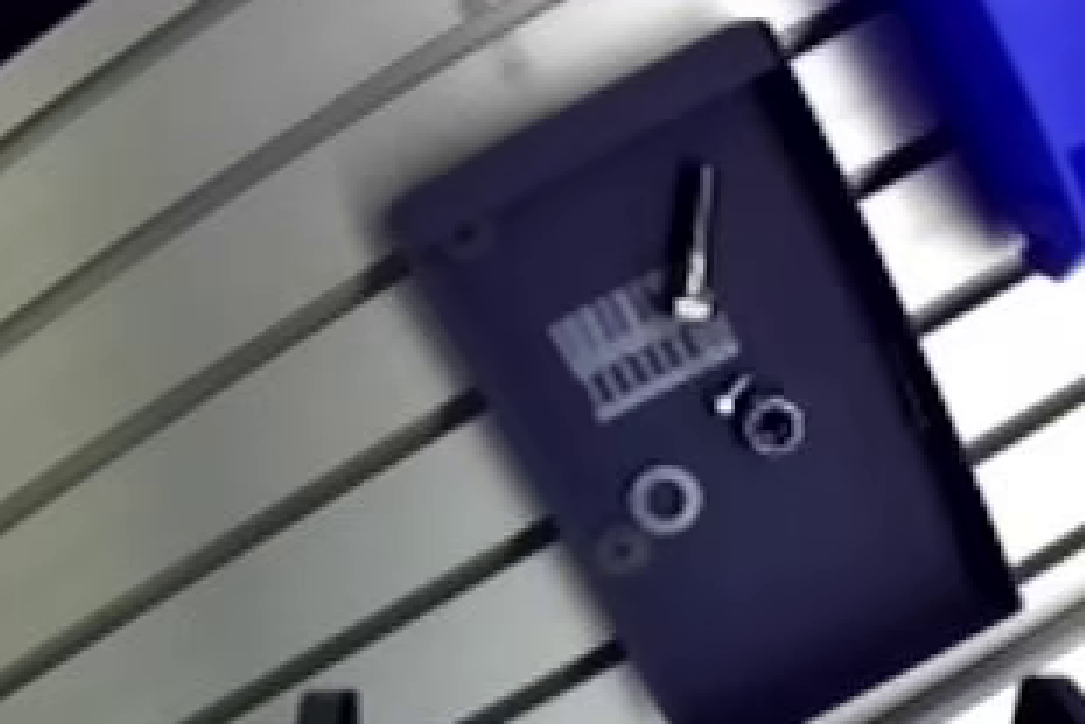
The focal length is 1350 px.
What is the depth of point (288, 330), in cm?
42.6
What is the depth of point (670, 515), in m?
0.431
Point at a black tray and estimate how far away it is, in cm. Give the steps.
Position in the image: (834, 568)
Endpoints: (536, 491), (901, 305)
Span in the image = √((901 - 536)² + (491 - 305)²) = 410 px
Actual span ≈ 13.0 cm
Distance = focal length · actual span / span in the image = 1350 · 13.0 / 410 = 42.8 cm
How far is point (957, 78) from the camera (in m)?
0.366
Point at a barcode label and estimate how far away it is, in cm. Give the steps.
Position in the image: (638, 355)
Endpoints: (618, 287), (671, 390)
Span in the image = √((671 - 618)² + (390 - 287)²) = 116 px
Actual span ≈ 3.7 cm
Distance = focal length · actual span / span in the image = 1350 · 3.7 / 116 = 43.1 cm
